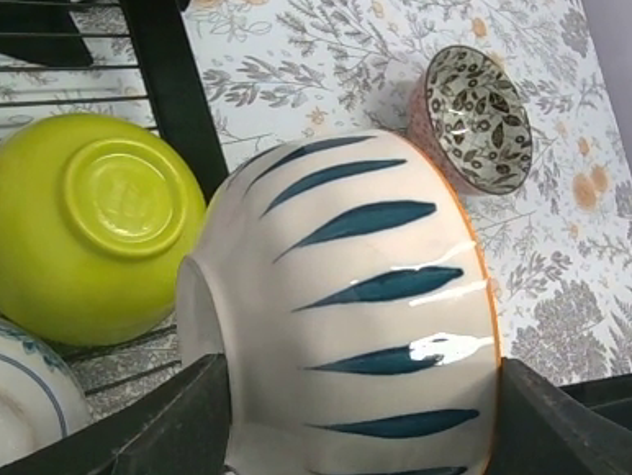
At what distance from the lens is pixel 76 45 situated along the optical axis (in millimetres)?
367

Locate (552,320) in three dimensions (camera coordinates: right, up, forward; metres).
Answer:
(0.213, -0.074, 0.560)

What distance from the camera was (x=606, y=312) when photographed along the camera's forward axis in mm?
615

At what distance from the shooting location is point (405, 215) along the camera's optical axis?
0.448 feet

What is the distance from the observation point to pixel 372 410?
0.128 m

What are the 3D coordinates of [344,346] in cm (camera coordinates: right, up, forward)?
(0.6, -2.2, 12.8)

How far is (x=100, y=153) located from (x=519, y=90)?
46.1 centimetres

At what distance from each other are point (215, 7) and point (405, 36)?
17.3 centimetres

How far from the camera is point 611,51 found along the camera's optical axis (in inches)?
29.73

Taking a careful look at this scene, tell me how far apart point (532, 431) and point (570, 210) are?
56.1 cm

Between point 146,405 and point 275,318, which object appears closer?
point 146,405

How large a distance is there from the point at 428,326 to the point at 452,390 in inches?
0.57

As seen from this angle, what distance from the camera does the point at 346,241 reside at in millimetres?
133

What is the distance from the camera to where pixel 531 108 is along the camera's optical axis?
2.043 ft

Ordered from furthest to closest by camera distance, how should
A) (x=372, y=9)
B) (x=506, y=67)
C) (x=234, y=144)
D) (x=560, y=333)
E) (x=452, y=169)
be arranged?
(x=506, y=67) > (x=560, y=333) > (x=372, y=9) > (x=452, y=169) > (x=234, y=144)

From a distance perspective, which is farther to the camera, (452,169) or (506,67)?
(506,67)

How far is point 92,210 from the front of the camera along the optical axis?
0.267m

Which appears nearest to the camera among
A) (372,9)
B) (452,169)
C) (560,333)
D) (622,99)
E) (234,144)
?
(234,144)

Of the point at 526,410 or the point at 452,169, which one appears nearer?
the point at 526,410

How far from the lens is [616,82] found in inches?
29.61

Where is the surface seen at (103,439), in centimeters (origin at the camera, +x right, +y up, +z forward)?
(-3.1, -3.0, 9.4)

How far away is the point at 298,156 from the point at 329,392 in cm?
5.6

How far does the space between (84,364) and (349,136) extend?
228mm
